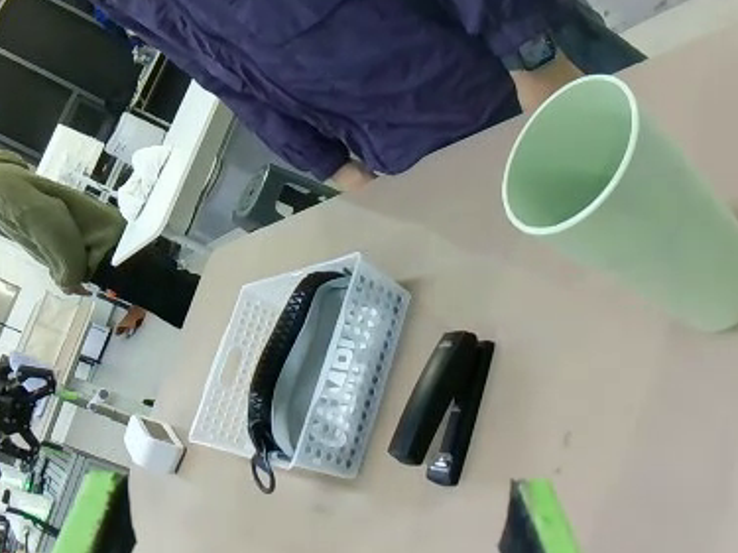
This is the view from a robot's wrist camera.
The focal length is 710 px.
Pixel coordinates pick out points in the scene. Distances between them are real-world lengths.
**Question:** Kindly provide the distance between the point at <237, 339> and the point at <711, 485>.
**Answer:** 63.8 cm

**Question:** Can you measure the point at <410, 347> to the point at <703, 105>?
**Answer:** 34.2 cm

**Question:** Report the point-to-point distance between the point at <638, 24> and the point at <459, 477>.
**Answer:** 181.8 cm

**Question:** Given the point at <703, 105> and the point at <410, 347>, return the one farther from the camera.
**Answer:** the point at <410, 347>

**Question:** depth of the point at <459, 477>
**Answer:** 53.4 cm

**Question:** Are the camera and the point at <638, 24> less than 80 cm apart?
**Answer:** nope

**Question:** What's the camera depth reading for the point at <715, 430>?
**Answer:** 37.2 cm

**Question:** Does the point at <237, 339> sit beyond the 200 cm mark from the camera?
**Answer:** nope

